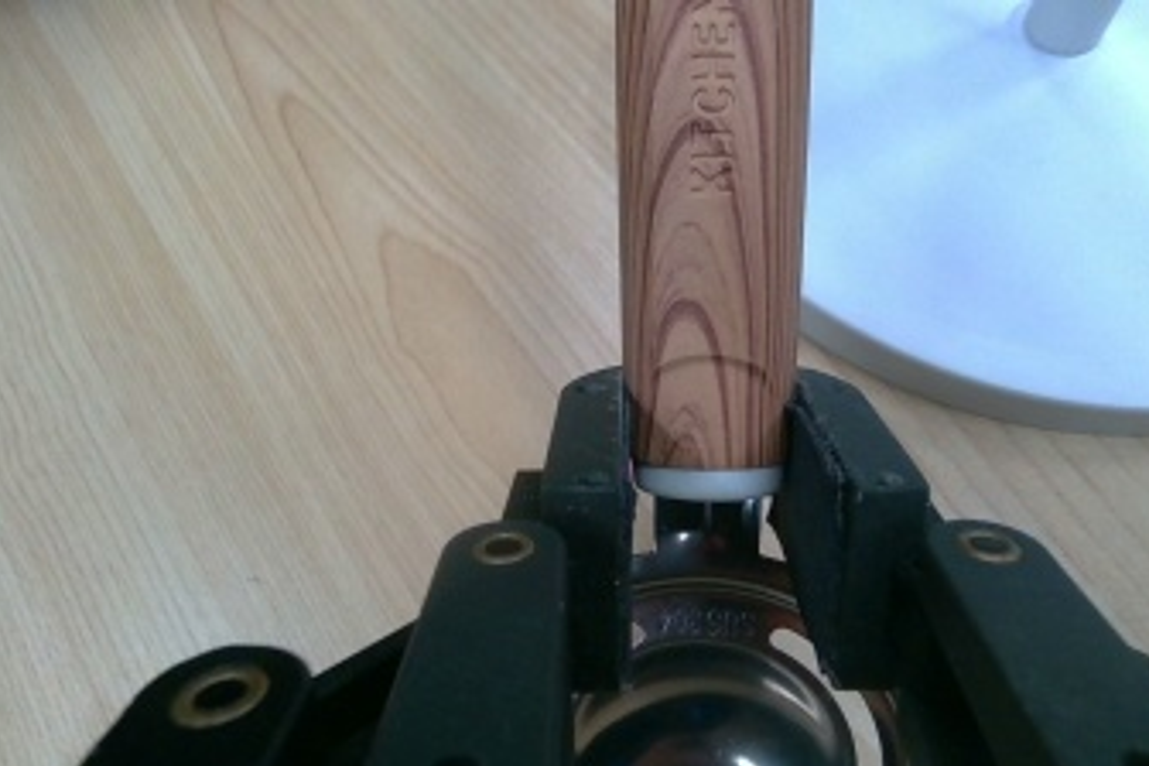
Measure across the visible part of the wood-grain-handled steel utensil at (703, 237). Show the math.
Physical size ~ 2.3 cm
Endpoints: (620, 237), (801, 237)
Size in the image = 801 - 620 = 181 px
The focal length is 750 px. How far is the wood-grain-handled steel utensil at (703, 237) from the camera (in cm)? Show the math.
Distance = focal length * physical size / size in the image = 750 * 2.3 / 181 = 9.5 cm
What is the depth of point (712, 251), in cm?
9.1
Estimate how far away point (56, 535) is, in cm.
15.9
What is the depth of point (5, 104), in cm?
20.9
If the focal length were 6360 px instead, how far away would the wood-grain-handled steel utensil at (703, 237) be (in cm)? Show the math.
Distance = focal length * physical size / size in the image = 6360 * 2.3 / 181 = 80.8 cm
